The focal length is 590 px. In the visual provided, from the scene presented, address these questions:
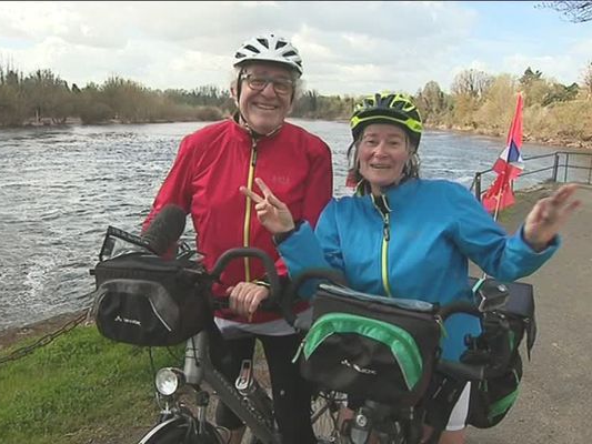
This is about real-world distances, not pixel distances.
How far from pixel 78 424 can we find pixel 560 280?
565cm

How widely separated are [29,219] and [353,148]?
49.9 feet

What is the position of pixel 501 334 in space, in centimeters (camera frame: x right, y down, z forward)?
(62, 34, 178)

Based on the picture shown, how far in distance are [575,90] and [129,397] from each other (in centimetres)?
7865

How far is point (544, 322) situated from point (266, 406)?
4011 mm

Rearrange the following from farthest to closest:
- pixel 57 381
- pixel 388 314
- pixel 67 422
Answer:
1. pixel 57 381
2. pixel 67 422
3. pixel 388 314

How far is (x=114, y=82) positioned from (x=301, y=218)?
7865 cm

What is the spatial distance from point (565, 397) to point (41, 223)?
13799 millimetres

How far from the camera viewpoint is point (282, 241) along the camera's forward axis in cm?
200

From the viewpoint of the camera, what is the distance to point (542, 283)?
695 centimetres

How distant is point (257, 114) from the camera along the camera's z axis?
233 cm

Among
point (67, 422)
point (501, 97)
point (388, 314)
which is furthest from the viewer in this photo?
point (501, 97)

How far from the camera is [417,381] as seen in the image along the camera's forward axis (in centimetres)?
151

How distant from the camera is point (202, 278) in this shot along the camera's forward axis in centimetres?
192

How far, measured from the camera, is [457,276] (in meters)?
2.06

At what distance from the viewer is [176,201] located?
245 centimetres

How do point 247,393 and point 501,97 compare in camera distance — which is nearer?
point 247,393

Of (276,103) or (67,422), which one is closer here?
(276,103)

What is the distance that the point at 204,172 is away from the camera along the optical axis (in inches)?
95.1

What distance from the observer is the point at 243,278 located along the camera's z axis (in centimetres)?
240

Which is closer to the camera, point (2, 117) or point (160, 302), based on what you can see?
point (160, 302)

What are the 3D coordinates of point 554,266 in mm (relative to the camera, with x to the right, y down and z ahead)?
(3388, 589, 7657)

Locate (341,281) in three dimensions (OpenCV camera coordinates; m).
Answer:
(0.14, 0.19, 1.84)
